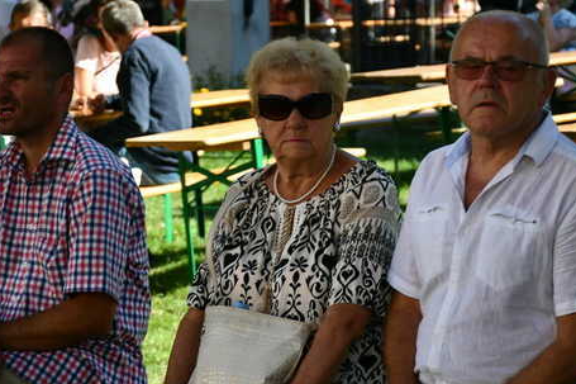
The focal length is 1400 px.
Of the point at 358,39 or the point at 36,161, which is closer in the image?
the point at 36,161

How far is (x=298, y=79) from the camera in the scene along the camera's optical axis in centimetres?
373

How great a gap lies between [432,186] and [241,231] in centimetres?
64

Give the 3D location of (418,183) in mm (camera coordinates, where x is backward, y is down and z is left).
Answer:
(-3396, -21, -315)

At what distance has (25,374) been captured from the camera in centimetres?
381

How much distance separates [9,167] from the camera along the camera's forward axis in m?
3.97

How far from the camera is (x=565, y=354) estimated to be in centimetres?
305

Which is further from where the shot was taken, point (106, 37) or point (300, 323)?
point (106, 37)

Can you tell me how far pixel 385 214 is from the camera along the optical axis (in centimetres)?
360

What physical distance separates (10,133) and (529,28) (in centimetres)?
154

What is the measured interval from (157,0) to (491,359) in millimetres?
20137

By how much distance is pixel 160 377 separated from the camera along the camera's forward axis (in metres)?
6.10

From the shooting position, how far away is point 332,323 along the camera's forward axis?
3.49 metres

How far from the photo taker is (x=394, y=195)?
3.69 metres

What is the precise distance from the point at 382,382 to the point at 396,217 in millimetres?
429

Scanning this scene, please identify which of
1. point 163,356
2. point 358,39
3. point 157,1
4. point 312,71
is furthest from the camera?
point 157,1

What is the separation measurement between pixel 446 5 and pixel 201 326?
12964 millimetres

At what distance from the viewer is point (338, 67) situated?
3784 mm

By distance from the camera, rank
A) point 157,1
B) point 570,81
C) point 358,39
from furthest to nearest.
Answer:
point 157,1 → point 358,39 → point 570,81

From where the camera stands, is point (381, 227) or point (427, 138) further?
point (427, 138)

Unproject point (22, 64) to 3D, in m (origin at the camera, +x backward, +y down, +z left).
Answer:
(-3.94, -0.36, 0.75)

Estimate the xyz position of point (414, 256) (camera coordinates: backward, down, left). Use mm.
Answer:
(-3356, 154, -302)

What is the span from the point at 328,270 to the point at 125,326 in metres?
0.68
